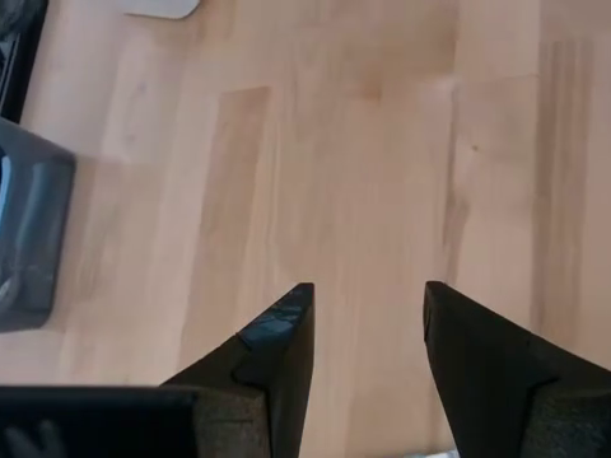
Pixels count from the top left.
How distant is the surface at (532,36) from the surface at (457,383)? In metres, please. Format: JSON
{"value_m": 0.234}
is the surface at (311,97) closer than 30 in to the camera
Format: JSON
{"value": true}
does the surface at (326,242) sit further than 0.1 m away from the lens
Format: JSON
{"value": true}
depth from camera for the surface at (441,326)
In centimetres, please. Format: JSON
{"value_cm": 8.7}
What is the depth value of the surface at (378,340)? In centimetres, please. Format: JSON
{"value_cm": 24.0}
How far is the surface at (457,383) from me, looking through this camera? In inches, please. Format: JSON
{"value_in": 3.1}
